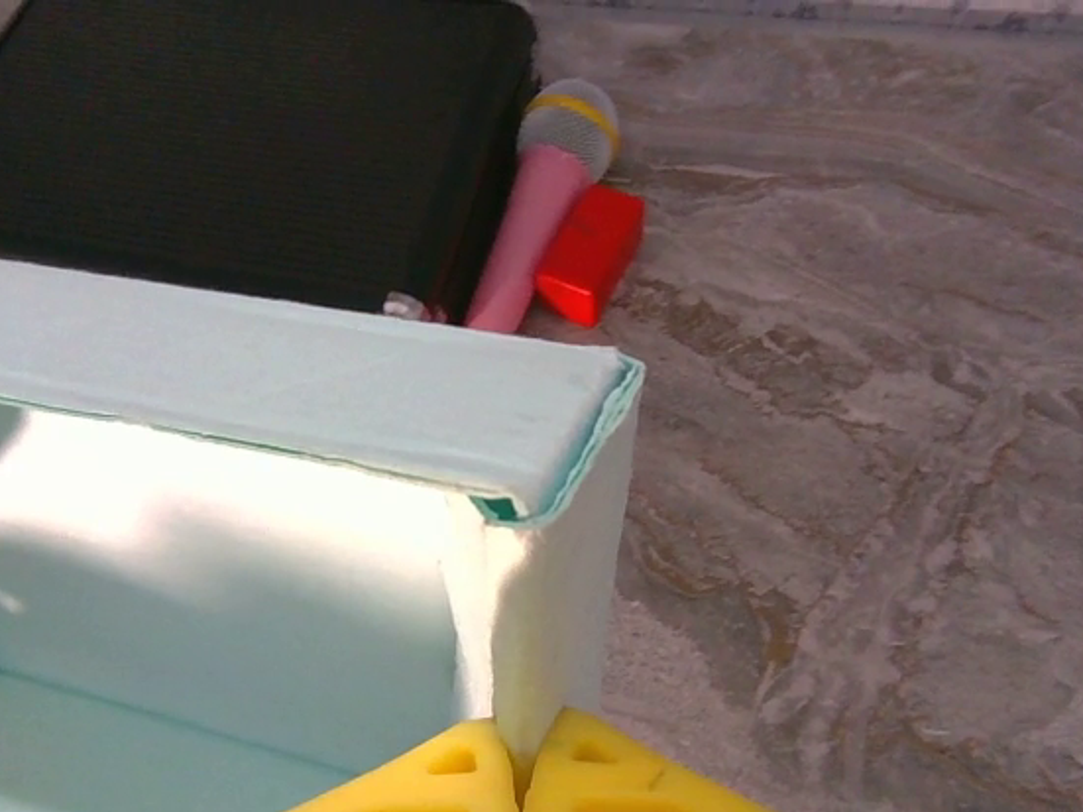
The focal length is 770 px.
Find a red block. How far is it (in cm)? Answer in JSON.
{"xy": [590, 250], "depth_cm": 36.1}
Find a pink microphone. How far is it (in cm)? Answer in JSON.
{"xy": [543, 205], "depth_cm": 37.0}
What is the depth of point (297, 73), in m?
0.380
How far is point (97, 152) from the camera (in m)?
0.377
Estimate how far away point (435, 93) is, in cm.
36.3
